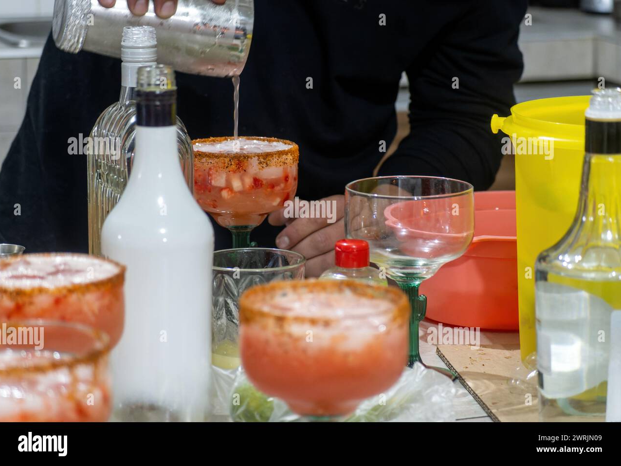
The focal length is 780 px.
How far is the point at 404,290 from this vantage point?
31.5 inches

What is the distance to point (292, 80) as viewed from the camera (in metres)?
1.36

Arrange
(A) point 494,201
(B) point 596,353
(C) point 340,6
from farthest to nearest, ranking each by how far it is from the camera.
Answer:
(C) point 340,6 > (A) point 494,201 > (B) point 596,353

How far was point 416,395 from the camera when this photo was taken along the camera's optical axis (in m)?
0.67

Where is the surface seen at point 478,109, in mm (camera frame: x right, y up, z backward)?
(309, 226, -1437)

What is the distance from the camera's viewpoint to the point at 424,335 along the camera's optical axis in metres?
0.91

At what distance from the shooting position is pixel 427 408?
0.66 m

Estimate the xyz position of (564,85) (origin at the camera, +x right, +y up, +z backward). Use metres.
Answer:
(0.83, 0.48, -2.54)

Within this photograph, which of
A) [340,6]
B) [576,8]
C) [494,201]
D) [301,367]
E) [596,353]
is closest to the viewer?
[301,367]

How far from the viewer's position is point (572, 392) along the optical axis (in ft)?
2.07

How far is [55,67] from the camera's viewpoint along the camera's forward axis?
1.40 m

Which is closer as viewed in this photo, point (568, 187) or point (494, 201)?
point (568, 187)

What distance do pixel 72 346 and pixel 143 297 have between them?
10 cm

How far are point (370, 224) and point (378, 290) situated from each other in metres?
0.26

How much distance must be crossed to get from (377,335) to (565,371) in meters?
0.22

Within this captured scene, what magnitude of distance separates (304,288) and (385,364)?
82 mm

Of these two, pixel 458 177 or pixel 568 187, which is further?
pixel 458 177

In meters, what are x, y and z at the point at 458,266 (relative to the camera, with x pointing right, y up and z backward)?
(0.17, -0.04, -0.92)

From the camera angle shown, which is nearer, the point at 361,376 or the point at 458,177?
the point at 361,376

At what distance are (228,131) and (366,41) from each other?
0.95 feet

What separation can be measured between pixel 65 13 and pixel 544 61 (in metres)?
1.96

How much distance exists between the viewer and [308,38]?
4.45 feet

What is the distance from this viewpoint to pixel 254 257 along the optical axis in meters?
0.79
